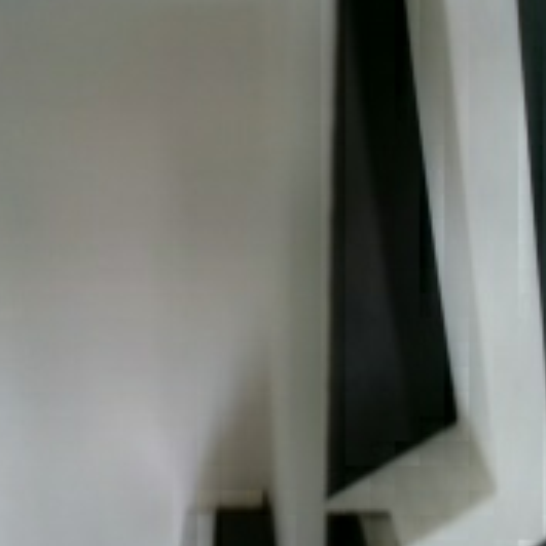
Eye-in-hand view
How far back from the lens is pixel 374,448, in inches? Reply in plain English. Answer: Close to 7.7 inches.
Pixel 411,448 from pixel 485,269, distance, in inches? Reply in plain English. Answer: Somewhere around 2.3 inches.
whats closer to the camera pixel 411,448 or pixel 507,362
Reply in plain English. Answer: Pixel 507,362, it seems.
Not the pixel distance, the real one: how far is pixel 374,158 from pixel 507,362, in inches? Reply in plain English. Answer: 2.3 inches or so.
Guess how far pixel 374,158 is from the lens. Give it in inches. Reply in plain English. Answer: It's about 6.9 inches away.
How far does the camera sit from pixel 485,269, in inches? Reply in plain English. Answer: Depth: 6.1 inches.
What's the camera's distance to pixel 368,100, in inches? Reply in plain English. Answer: 6.8 inches.
For this image, determine the depth of pixel 421,94. Give it in inches. Reply in plain English. Answer: Around 6.7 inches.
